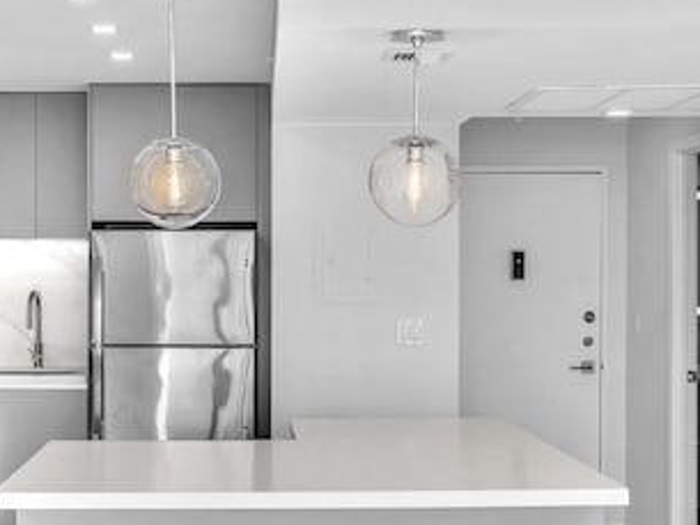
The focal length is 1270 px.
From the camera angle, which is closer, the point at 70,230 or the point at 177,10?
the point at 177,10

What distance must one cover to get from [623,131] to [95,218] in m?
2.80

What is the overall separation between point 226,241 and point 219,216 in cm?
31

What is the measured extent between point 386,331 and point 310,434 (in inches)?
45.0

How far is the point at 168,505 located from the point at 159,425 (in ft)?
9.03

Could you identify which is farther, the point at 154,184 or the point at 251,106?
the point at 251,106

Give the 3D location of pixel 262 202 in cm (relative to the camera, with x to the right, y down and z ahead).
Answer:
(-43, -29, 616)

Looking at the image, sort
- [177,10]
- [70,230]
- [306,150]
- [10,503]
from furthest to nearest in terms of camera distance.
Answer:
[70,230], [306,150], [177,10], [10,503]

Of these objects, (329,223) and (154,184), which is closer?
(154,184)

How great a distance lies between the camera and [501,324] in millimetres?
6740

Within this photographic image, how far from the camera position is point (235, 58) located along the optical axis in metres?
5.44

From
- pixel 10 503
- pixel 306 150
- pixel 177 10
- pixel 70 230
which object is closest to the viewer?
pixel 10 503

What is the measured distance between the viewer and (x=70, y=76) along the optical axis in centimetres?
585

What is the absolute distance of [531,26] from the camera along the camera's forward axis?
3249 mm

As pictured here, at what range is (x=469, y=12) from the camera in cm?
323

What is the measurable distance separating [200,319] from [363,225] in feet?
3.34

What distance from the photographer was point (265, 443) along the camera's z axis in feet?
13.0

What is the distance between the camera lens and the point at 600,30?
129 inches

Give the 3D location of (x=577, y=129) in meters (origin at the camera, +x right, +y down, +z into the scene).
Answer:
(1.19, -0.70, 6.81)

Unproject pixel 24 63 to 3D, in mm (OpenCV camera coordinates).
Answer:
(-1427, -875, 5486)

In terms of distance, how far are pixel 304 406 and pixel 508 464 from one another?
1.83 meters

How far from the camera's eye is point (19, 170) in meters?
6.36

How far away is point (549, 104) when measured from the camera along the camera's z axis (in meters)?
4.50
